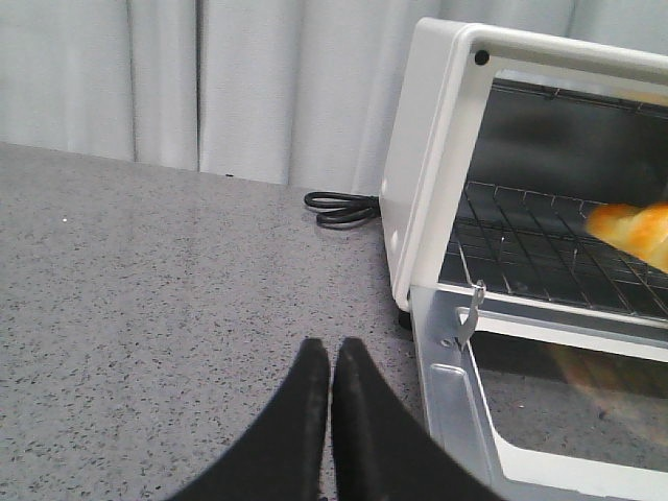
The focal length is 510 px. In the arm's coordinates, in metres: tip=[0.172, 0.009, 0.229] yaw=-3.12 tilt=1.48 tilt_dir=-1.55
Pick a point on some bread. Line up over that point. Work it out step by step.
Bread: at (637, 230)
Where the gripper would land: below the picture
Offset right in the picture ~ 0.204 m
Offset up in the picture ~ 0.214 m
Picture right, in the arm's axes = (cos(yaw), sin(yaw)) = (cos(-3.12), sin(-3.12)) = (-1.000, -0.022)
Picture up, in the arm's axes = (-sin(yaw), cos(yaw)) = (0.022, -1.000)
Move = offset right * picture right + offset up * picture up = 0.204 * (-1.000, -0.022) + 0.214 * (0.022, -1.000) = (-0.199, -0.218) m
New position = tip + move = (0.172, 0.009) + (-0.199, -0.218) = (-0.027, -0.209) m
Distance to move = sqrt((-0.199)**2 + (-0.218)**2) = 0.295 m
Lined up before moving (within 0.02 m)? 0.295 >= 0.02, so no
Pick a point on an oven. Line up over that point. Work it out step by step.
Oven: at (523, 130)
Where the gripper would land: below the picture
Offset right in the picture ~ 0.185 m
Offset up in the picture ~ 0.391 m
Picture right, in the arm's axes = (cos(yaw), sin(yaw)) = (cos(-3.12), sin(-3.12)) = (-1.000, -0.022)
Picture up, in the arm's axes = (-sin(yaw), cos(yaw)) = (0.022, -1.000)
Move = offset right * picture right + offset up * picture up = 0.185 * (-1.000, -0.022) + 0.391 * (0.022, -1.000) = (-0.176, -0.395) m
New position = tip + move = (0.172, 0.009) + (-0.176, -0.395) = (-0.004, -0.386) m
Distance to move = sqrt((-0.176)**2 + (-0.395)**2) = 0.432 m
Lined up before moving (within 0.02 m)? 0.432 >= 0.02, so no
